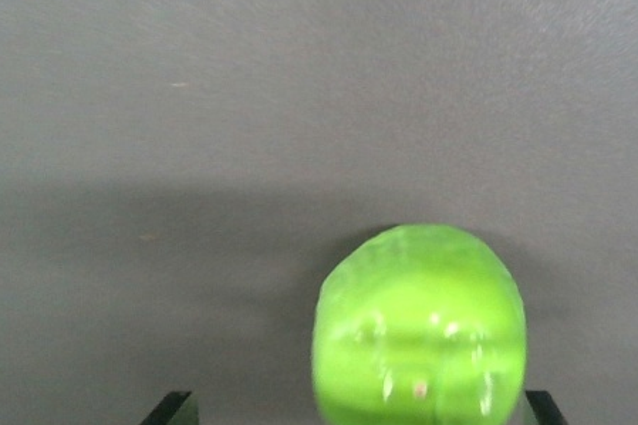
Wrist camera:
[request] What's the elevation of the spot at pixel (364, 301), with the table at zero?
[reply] 63 mm
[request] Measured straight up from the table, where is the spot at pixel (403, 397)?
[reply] 77 mm
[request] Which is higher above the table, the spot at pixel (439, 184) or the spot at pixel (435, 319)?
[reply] the spot at pixel (435, 319)
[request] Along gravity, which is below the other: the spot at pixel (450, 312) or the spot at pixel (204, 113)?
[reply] the spot at pixel (204, 113)
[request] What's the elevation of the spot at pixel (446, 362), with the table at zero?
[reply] 75 mm
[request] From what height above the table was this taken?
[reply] 216 mm
